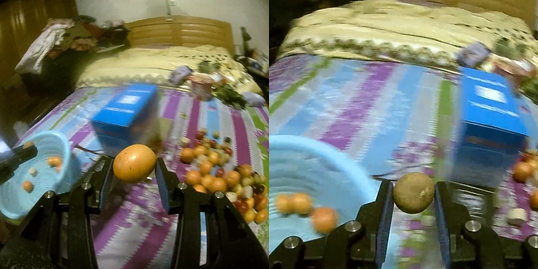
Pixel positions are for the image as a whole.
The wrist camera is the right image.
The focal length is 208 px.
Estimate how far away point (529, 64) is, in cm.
72.2
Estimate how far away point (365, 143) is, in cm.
43.8
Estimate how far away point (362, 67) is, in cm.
70.4
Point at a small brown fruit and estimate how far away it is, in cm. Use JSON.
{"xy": [413, 193], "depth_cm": 10.7}
